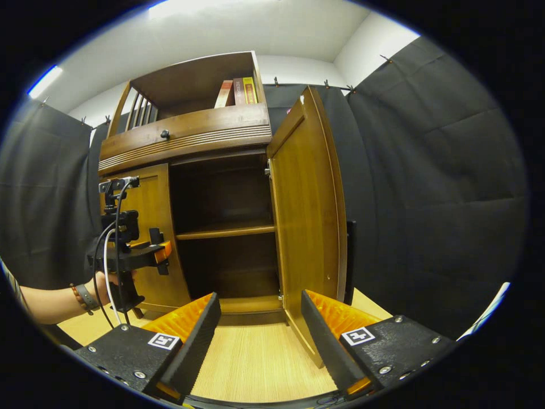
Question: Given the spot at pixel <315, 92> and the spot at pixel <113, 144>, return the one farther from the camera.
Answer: That's the spot at pixel <113, 144>.

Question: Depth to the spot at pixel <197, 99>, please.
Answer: Depth: 869 millimetres.

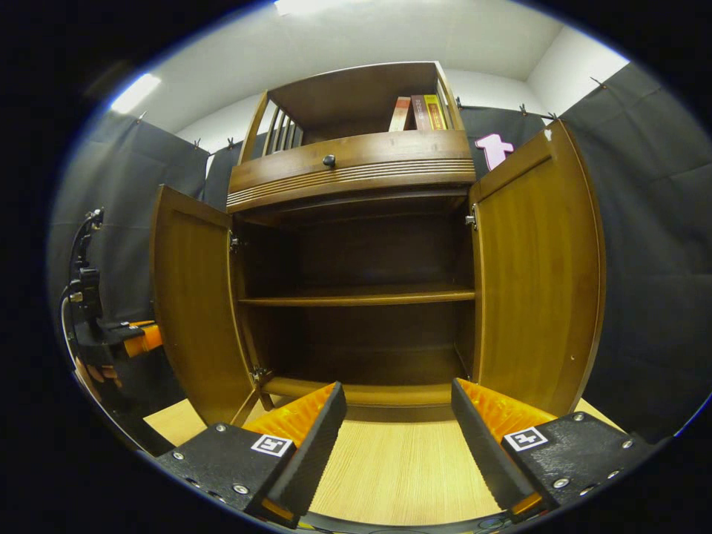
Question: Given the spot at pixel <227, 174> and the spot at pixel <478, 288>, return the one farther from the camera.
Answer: That's the spot at pixel <227, 174>.

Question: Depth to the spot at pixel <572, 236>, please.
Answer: Depth: 145 millimetres.

